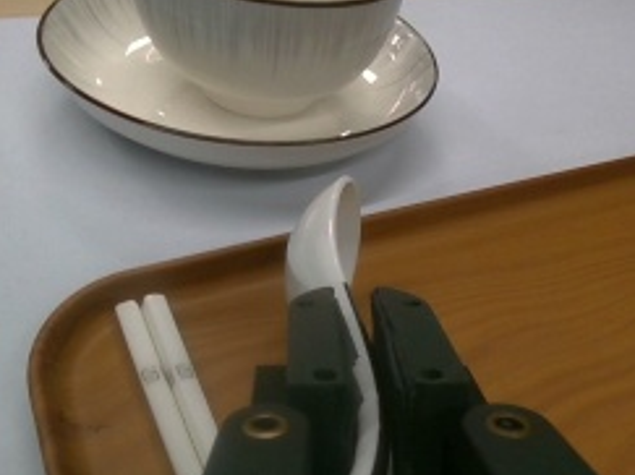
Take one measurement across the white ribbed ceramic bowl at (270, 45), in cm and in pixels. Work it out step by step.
True span ≈ 8.6 cm
Edges: (160, 52), (377, 52)
Apparent span = 377 - 160 = 217 px
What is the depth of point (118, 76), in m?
0.272
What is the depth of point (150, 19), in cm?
22.0
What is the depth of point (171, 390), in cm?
16.1
